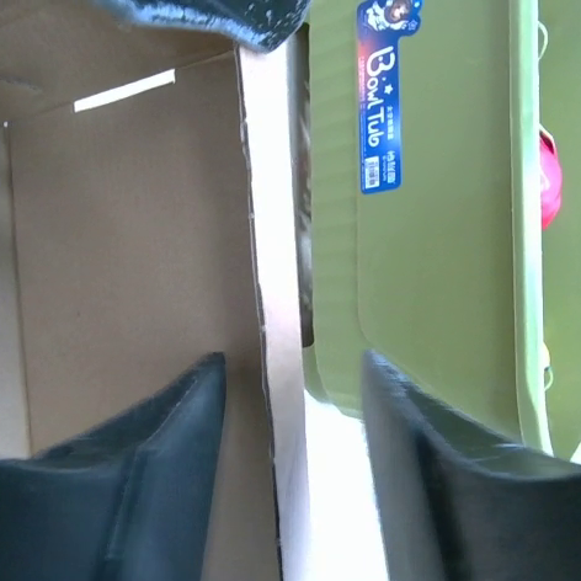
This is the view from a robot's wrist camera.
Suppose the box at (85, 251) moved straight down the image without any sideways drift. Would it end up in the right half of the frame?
no
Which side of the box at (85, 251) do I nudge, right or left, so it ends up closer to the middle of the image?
left
